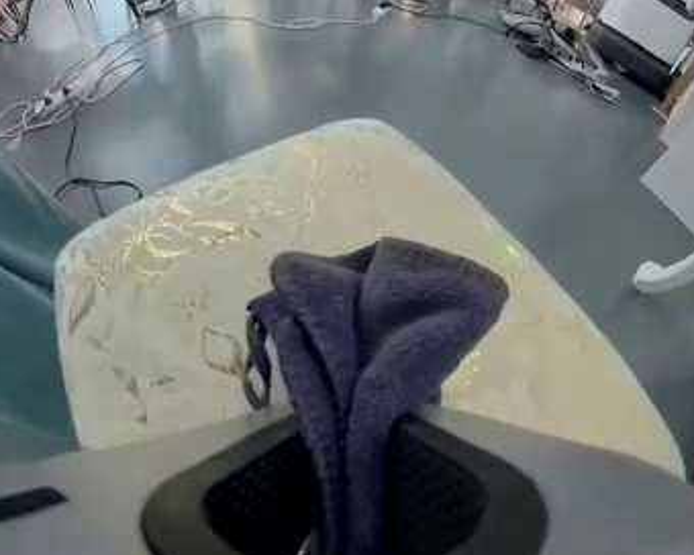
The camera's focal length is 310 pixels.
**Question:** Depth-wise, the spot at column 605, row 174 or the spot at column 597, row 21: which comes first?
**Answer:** The spot at column 605, row 174 is closest.

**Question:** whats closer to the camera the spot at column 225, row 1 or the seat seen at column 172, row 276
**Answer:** The seat seen at column 172, row 276 is closest.

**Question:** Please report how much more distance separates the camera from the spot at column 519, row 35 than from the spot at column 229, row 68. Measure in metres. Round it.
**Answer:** By about 0.36 m.

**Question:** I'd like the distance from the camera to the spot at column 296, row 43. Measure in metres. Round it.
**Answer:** It's about 1.06 m away.

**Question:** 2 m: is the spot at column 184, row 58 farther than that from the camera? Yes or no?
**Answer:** no

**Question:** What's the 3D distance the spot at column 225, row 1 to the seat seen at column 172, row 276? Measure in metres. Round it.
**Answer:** That's roughly 2.10 m.

